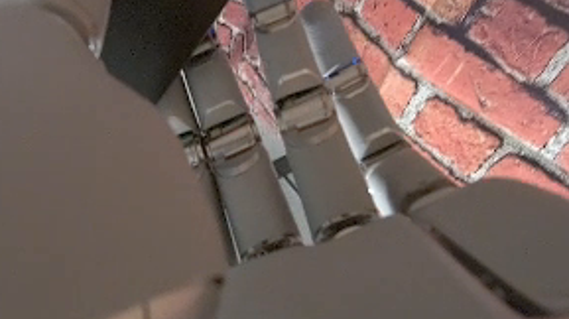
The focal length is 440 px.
Q1. What's the distance to the spot at column 134, row 28 from the camera position? Give it in inches. Roughly is fine. Leave out the unit.
A1. 4

Q2. how far the spot at column 528, row 103 from the spot at column 158, row 85
Give it in inches. Roughly is fine. Leave out the unit.
A2. 19

Q3. Between the spot at column 158, row 85 and the spot at column 501, row 83, which is nearer the lens?
A3. spot at column 158, row 85

Q4. What's the additional depth of the spot at column 528, row 103 compared with the spot at column 209, row 160? Give it in inches. Roughly is fine. Leave out the unit.
A4. 16

Q5. Could you check if the spot at column 282, row 38 is closer to the camera than 2.4 in?
A5. no

